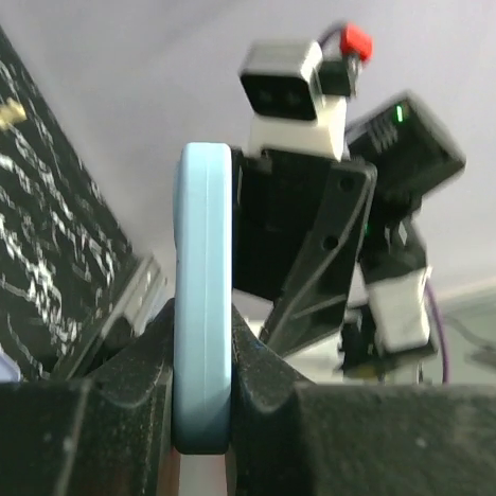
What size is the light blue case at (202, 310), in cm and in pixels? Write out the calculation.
Physical size: about 6.9 cm
Edge pixels: (202, 453), (203, 143)
Apparent size = sqrt((203 - 202)^2 + (453 - 143)^2) = 310 px
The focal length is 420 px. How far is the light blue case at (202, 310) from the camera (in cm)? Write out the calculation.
Distance = focal length * physical size / apparent size = 420 * 6.9 / 310 = 9.3 cm
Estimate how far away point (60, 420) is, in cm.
3.2
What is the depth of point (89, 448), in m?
0.038
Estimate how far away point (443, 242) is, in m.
0.732
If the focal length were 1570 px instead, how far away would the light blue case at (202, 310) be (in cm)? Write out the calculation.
Distance = focal length * physical size / apparent size = 1570 * 6.9 / 310 = 34.9 cm
